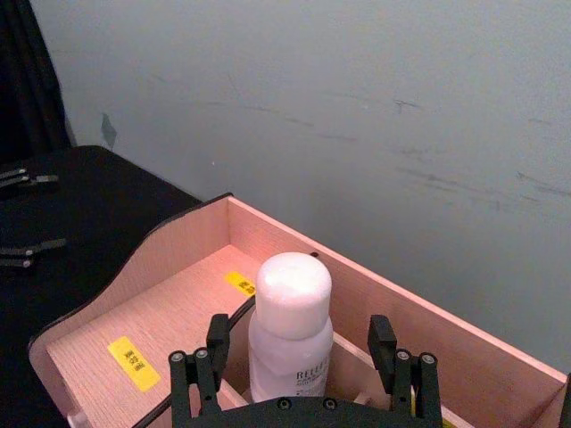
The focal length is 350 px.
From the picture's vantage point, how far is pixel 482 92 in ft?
0.875

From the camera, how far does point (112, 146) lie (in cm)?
74.7

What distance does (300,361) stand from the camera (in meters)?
0.163

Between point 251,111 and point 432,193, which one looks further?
point 251,111

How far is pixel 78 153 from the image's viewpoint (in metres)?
0.729

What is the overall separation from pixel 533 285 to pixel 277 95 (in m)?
0.313

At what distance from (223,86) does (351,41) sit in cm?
19.3

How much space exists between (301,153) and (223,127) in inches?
5.32

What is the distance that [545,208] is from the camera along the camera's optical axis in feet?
0.886

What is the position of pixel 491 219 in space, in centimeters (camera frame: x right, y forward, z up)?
(17.9, 30.0, -0.5)

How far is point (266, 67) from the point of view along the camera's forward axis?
0.393 meters

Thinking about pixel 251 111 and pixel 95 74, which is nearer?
pixel 251 111

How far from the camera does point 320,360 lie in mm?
169

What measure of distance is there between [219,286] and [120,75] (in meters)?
0.487

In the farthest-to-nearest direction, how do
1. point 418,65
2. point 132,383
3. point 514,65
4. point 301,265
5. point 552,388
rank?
point 418,65 > point 514,65 > point 132,383 > point 552,388 > point 301,265

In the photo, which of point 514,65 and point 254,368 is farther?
point 514,65

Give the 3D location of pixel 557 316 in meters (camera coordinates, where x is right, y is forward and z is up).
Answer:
(0.234, 0.297, -0.088)

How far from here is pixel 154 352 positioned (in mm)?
246

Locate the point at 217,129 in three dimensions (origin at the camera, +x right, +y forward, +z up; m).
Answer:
(-0.093, 0.494, 0.119)

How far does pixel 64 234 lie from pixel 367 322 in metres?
0.446

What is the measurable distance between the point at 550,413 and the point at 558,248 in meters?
0.147

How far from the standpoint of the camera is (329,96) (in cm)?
35.5

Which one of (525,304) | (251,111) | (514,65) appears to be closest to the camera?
(514,65)
